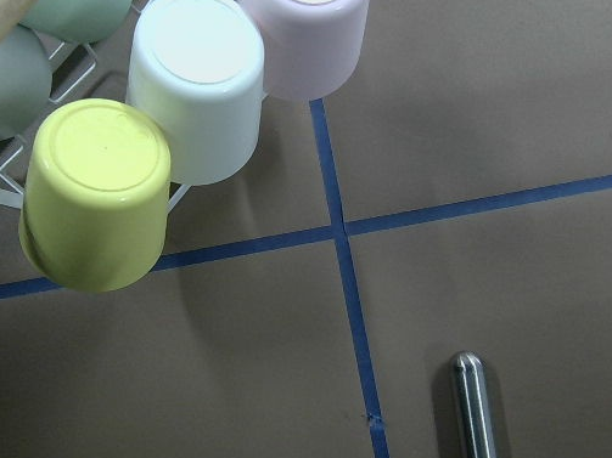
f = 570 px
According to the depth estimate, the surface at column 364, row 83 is 406 mm from the camera.
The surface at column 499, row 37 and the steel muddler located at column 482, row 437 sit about 280 mm from each other.
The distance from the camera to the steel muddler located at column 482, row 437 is 367 mm.
